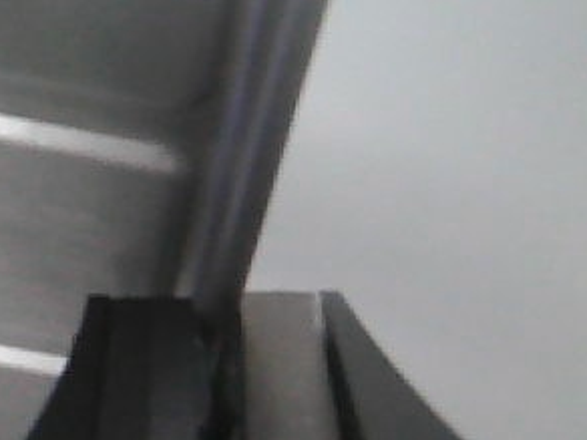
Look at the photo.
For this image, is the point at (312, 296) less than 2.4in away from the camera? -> No
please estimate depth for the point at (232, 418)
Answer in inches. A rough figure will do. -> 4in
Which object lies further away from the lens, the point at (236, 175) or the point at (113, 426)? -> The point at (236, 175)
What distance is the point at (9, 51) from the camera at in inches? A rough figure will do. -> 4in
